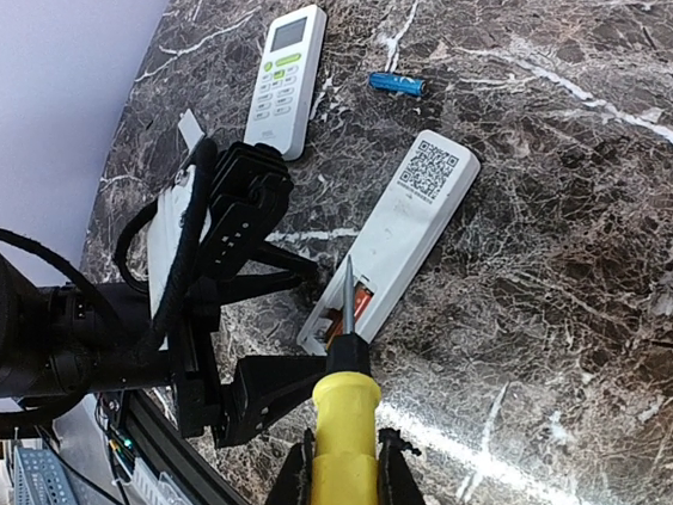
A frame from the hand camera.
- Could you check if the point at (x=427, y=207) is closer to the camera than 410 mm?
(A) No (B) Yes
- B
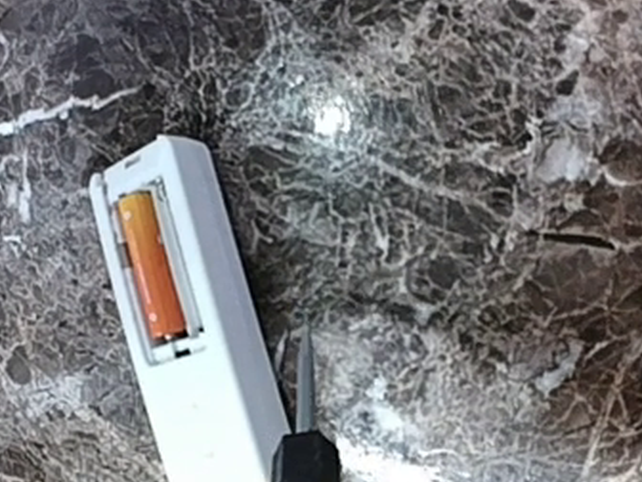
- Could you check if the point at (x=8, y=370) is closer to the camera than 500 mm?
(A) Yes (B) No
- A
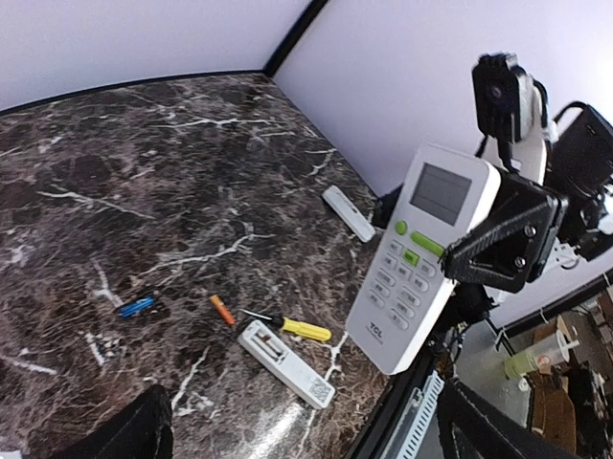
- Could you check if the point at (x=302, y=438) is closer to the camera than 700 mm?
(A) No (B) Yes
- B
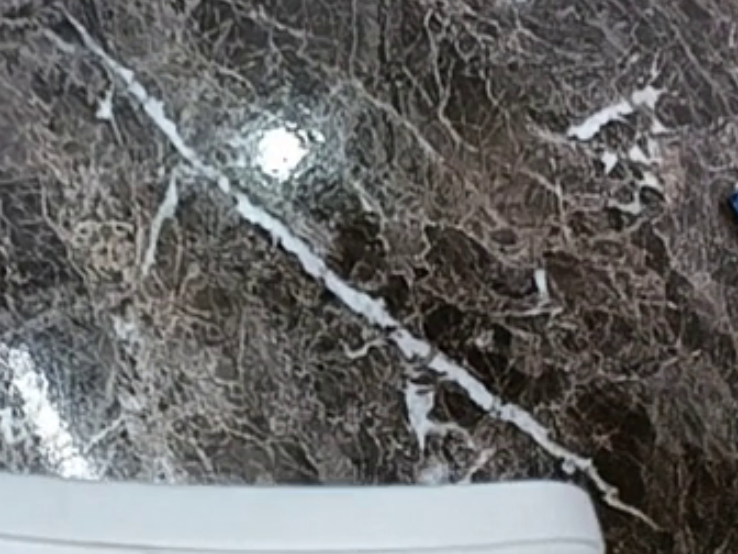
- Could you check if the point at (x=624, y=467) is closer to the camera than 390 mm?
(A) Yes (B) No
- A
